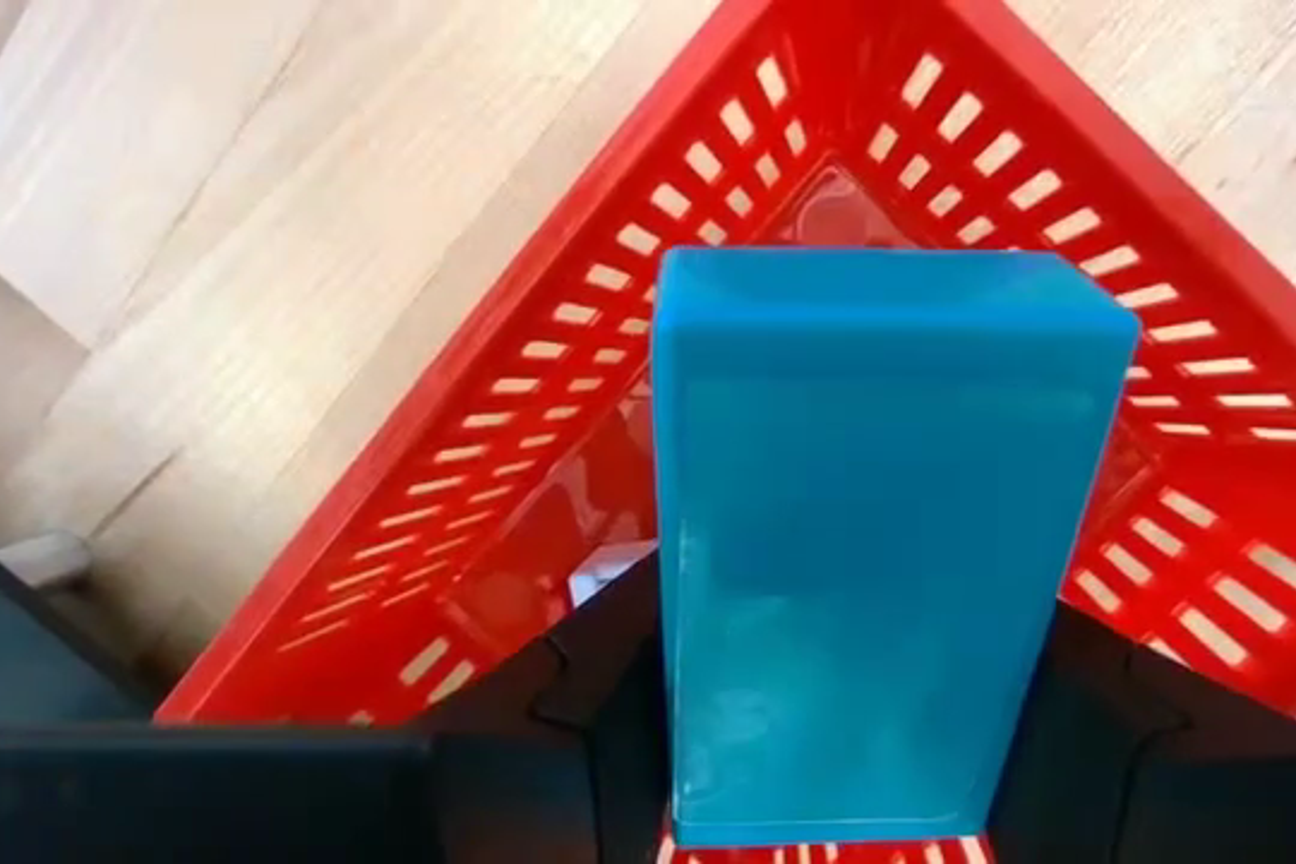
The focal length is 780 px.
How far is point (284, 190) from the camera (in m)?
0.15
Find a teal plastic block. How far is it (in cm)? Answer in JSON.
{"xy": [886, 382], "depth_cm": 5.8}
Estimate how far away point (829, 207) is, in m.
0.14
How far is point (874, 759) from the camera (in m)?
0.08
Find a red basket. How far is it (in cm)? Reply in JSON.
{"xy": [860, 121], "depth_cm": 12.6}
